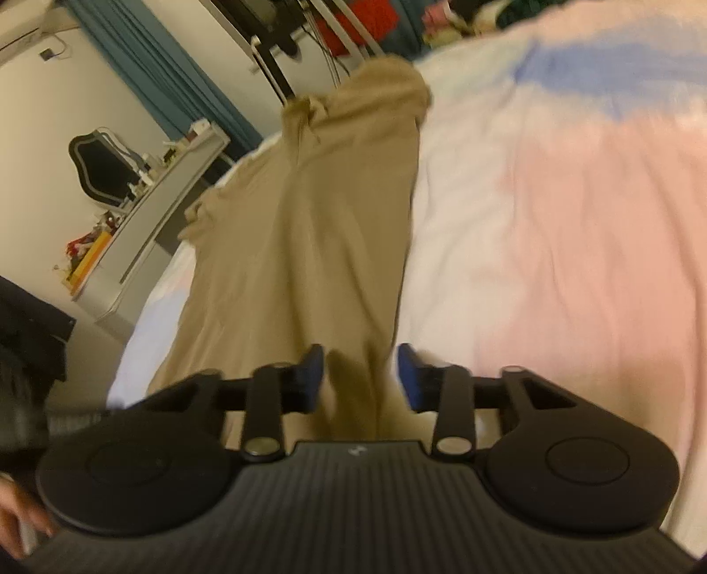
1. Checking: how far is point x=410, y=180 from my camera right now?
284 mm.
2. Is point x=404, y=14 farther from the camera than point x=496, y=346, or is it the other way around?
Point x=404, y=14.
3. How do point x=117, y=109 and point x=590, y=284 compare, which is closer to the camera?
Point x=590, y=284.
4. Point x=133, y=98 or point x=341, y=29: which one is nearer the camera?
Point x=341, y=29.
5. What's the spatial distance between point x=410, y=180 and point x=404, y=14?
1304 mm.
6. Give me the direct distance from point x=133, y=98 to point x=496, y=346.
2562 mm.
